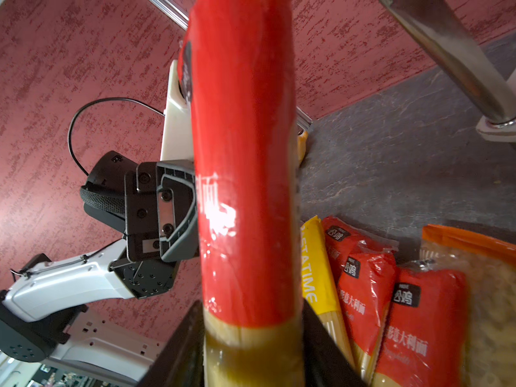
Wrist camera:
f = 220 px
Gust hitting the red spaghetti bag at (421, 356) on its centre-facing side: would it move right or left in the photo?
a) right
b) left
a
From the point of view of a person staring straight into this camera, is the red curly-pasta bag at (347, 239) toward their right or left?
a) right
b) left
b
